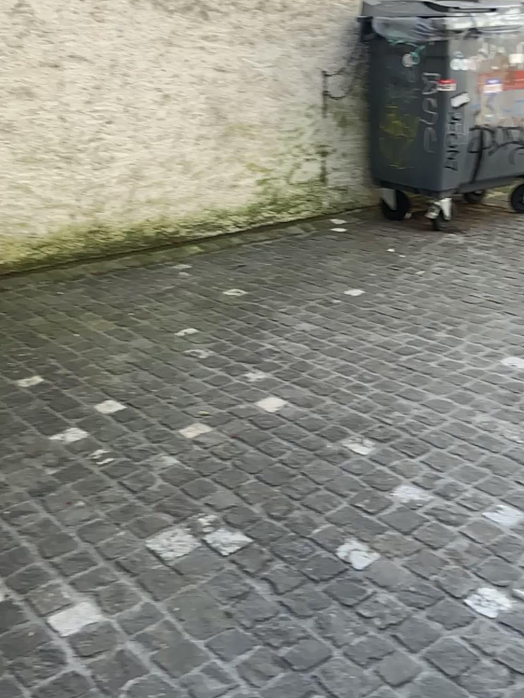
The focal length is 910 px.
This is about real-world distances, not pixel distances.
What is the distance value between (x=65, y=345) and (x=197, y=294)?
2.70ft

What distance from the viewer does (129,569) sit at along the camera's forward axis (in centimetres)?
227

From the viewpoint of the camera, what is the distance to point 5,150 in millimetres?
4427

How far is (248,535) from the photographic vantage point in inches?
94.1

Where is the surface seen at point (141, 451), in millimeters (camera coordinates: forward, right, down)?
(2840, -373, 317)

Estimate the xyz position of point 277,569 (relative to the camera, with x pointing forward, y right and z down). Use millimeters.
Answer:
(2250, 39, 540)

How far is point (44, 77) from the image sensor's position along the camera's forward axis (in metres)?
4.45

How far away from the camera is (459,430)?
2925 mm

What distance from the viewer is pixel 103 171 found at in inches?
187

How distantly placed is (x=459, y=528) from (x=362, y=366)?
113cm

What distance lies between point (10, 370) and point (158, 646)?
1.73 m

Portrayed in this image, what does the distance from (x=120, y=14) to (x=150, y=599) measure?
339 cm

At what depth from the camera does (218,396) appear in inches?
126

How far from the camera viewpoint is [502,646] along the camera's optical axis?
6.49 ft

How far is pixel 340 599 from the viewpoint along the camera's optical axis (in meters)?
2.14

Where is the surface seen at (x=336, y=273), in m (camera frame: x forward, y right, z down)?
(4.61, 0.38, -0.39)

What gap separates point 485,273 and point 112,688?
128 inches
